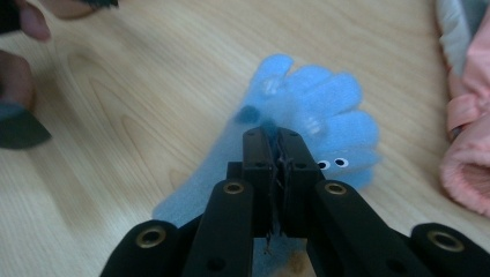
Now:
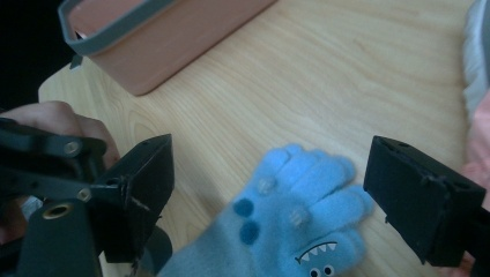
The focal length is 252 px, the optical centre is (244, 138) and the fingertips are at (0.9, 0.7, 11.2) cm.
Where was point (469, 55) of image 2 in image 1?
[447, 6]
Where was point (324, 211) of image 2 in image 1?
[341, 128]
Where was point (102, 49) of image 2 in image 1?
out of view
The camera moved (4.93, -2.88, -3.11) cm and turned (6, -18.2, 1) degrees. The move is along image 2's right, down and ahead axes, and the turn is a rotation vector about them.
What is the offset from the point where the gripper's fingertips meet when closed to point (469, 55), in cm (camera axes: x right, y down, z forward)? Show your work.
Match in image 1: (447, 6)
Lens distortion: small
Corrected for the turn = (447, 6) rotated by (-6, 18.2, -1) degrees = (606, -13)
Disparity in x = 606 - 469 = 137 px
Pixels from centre = 606 - 244 = 362 px
Depth = (focal length × move right - pixels from centre × move ahead) / disparity = (252 × 4.93 - 362 × (-3.11)) / 137 = (1242.36 - (-1125.82)) / 137 = 2368.18 / 137 = 17.3 cm
Right of the camera ≈ 15.6 cm
Down from the camera ≈ -5.7 cm
From the fingertips = (right, down, depth) - fingertips = (15.6, -5.7, 17.3) - (0.9, 0.7, 11.2) = (14.7, -6.4, 6.1) cm
Would the fingertips close on that exact spot? no
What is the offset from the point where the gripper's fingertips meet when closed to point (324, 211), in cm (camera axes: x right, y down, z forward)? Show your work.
Match in image 1: (341, 128)
Lens distortion: small
Corrected for the turn = (341, 128) rotated by (-6, 18.2, -1) degrees = (450, 152)
Disparity in x = 450 - 324 = 126 px
Pixels from centre = 450 - 244 = 206 px
Depth = (focal length × move right - pixels from centre × move ahead) / disparity = (252 × 4.93 - 206 × (-3.11)) / 126 = (1242.36 - (-640.66)) / 126 = 1883.02 / 126 = 14.9 cm
Right of the camera = (x - centre x) × depth / focal length = (324 - 244) × 14.9 / 252 = 4.7 cm
Down from the camera = (y - centre y) × depth / focal length = (211 - 138) × 14.9 / 252 = 4.3 cm
From the fingertips = (right, down, depth) - fingertips = (4.7, 4.3, 14.9) - (0.9, 0.7, 11.2) = (3.8, 3.6, 3.7) cm
Would the fingertips close on that exact spot? no
